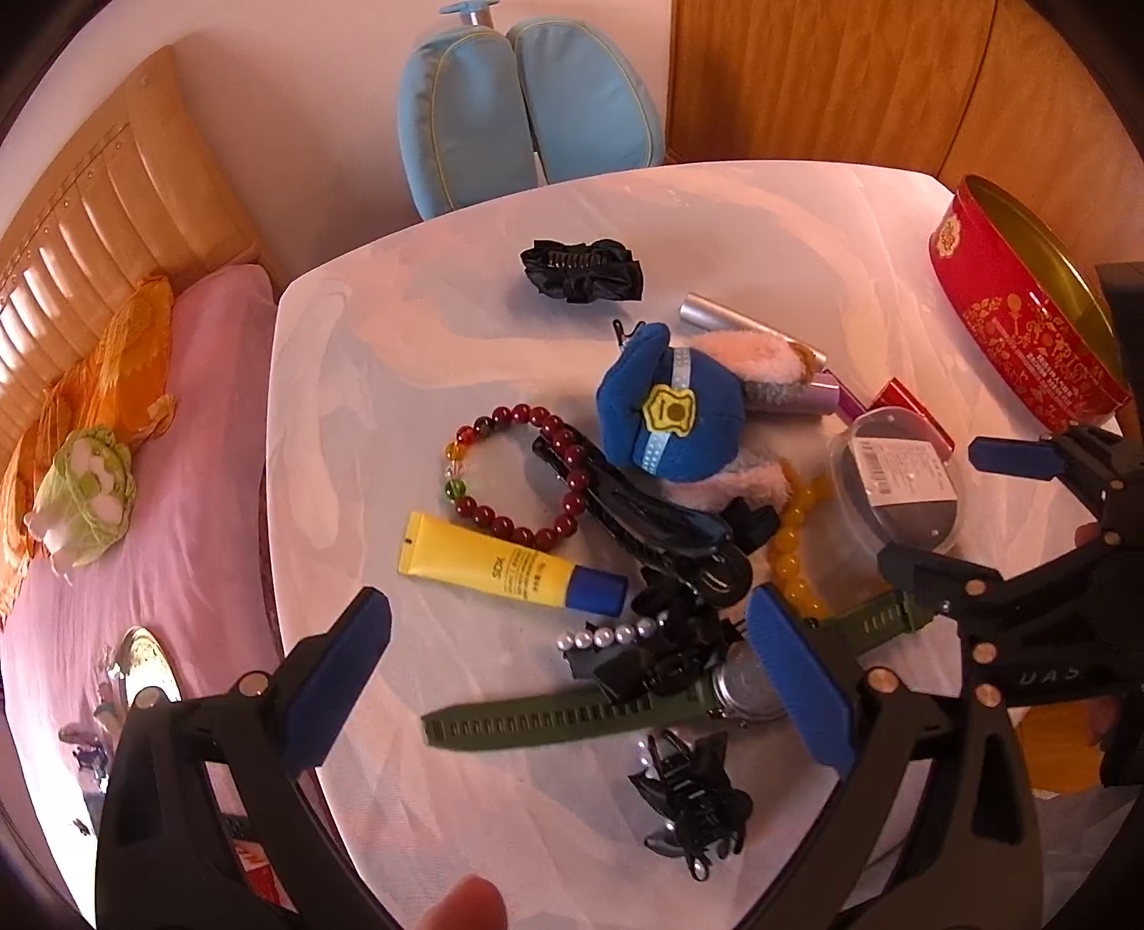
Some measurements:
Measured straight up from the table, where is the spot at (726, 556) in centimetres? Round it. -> About 4 cm
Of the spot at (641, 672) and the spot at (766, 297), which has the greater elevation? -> The spot at (641, 672)
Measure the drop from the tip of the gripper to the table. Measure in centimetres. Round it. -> About 5 cm
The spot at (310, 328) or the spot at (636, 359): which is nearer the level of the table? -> The spot at (310, 328)
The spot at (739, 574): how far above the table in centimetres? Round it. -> About 4 cm
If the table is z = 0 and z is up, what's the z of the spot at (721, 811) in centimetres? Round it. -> About 3 cm
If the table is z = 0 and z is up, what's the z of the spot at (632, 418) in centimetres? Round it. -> About 4 cm
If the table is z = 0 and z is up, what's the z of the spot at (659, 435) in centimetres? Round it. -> About 4 cm
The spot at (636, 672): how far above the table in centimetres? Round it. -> About 3 cm
